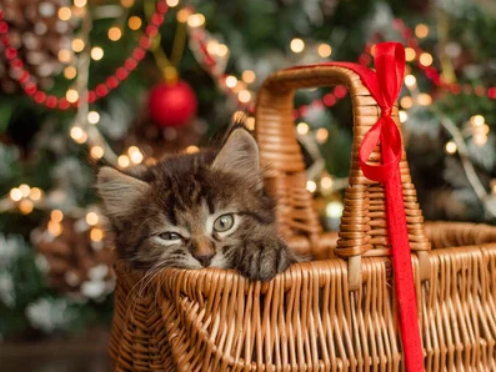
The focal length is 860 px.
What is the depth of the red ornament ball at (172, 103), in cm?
216.6
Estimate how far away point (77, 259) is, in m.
2.186
